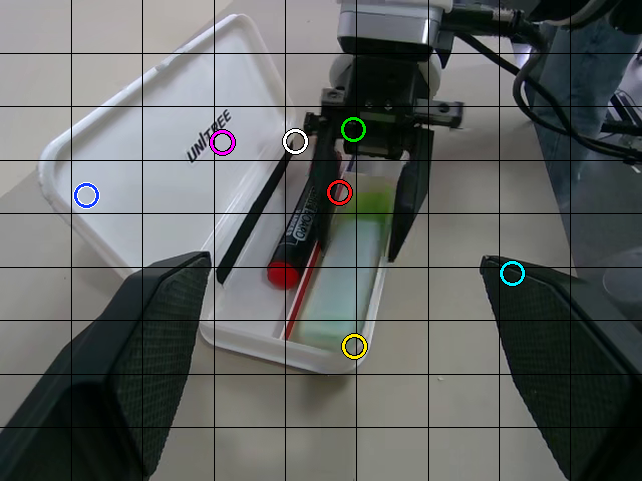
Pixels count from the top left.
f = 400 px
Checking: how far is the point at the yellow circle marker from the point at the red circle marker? approx 105 millimeters
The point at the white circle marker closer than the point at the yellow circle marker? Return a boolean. false
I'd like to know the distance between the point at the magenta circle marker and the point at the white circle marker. I'd say 97 millimeters.
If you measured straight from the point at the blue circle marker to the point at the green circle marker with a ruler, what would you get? Looks like 137 millimeters.
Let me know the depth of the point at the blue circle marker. Approximately 163 millimeters.
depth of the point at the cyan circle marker 88 millimeters or so.
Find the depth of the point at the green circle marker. It's about 221 millimeters away.
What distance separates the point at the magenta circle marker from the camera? It's about 240 millimeters away.
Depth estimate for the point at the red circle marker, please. 251 millimeters, roughly.
